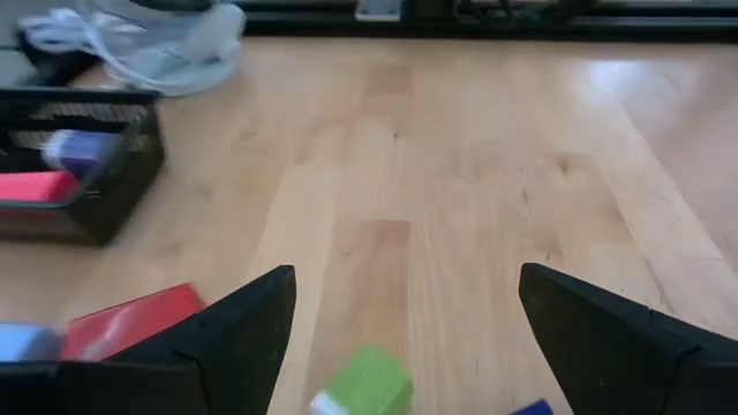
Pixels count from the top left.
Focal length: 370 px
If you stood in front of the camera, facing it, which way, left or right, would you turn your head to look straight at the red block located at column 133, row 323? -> right
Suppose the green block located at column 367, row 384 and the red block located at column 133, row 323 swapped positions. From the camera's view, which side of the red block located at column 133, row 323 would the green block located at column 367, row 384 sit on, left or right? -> left
